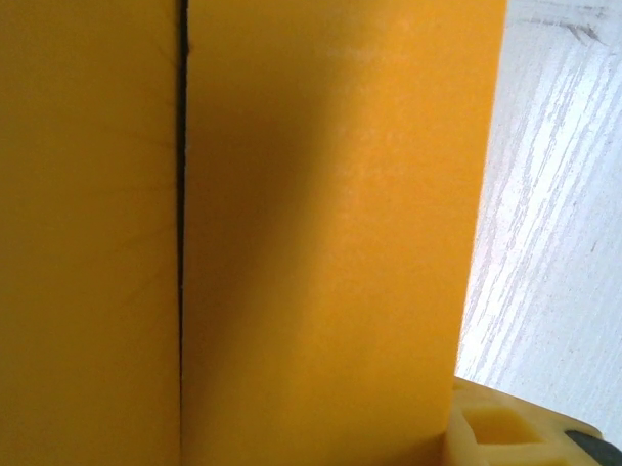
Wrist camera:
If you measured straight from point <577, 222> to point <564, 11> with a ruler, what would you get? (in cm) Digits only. 7.5
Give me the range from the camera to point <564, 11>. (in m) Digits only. 0.141
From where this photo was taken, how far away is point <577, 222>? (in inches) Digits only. 5.9
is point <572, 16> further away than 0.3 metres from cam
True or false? False
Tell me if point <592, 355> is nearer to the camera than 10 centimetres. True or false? False
